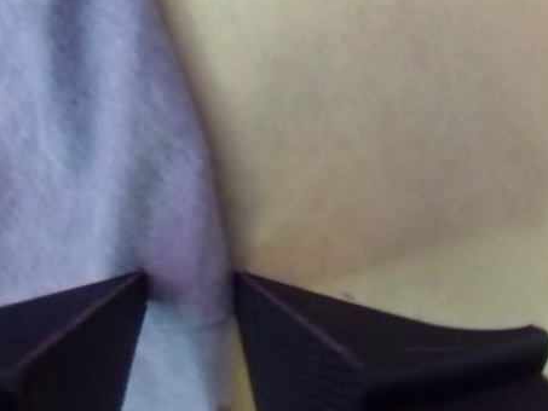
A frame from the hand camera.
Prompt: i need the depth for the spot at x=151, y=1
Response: 0.097 meters

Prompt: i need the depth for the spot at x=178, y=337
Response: 0.113 meters

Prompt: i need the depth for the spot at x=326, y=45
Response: 0.099 meters

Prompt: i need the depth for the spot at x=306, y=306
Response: 0.076 meters

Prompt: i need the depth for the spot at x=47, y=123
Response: 0.102 meters

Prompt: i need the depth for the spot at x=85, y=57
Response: 0.098 meters

